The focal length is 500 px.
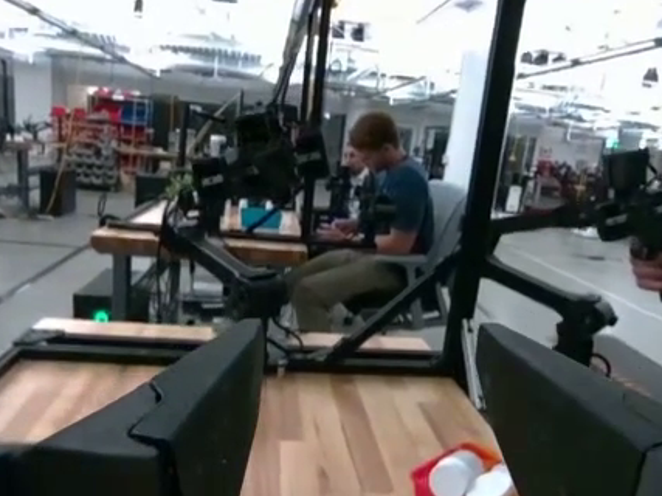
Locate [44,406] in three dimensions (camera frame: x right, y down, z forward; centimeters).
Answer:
(-39.0, 21.6, 67.1)

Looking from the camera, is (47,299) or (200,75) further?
(200,75)

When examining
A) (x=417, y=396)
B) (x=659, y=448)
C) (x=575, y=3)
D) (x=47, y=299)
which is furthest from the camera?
(x=575, y=3)

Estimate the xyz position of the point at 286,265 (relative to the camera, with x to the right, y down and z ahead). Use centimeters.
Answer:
(-17.1, 6.8, 191.1)

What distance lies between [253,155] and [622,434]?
2.055 feet

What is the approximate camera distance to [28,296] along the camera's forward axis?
11.401ft

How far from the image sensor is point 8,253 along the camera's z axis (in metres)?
4.47

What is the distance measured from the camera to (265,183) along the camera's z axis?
2.246 feet

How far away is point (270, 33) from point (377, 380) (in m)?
4.80

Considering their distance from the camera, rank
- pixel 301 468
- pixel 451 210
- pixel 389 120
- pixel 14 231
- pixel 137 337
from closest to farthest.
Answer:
1. pixel 301 468
2. pixel 137 337
3. pixel 389 120
4. pixel 451 210
5. pixel 14 231

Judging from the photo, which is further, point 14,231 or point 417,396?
point 14,231

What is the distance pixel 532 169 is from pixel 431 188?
2.87m

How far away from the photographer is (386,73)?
497.6 centimetres

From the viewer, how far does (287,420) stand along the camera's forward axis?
2.311 ft

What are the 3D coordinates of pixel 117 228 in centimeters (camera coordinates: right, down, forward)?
(-81.6, -7.4, 191.4)

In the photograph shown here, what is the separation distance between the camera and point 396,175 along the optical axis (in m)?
2.37

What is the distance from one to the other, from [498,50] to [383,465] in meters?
0.61

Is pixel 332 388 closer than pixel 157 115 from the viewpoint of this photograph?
Yes

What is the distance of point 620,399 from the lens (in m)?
0.07

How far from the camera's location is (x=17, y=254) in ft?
14.57

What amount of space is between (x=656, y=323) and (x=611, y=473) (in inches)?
190.74

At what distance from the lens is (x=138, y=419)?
0.06m

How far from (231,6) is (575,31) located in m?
3.32
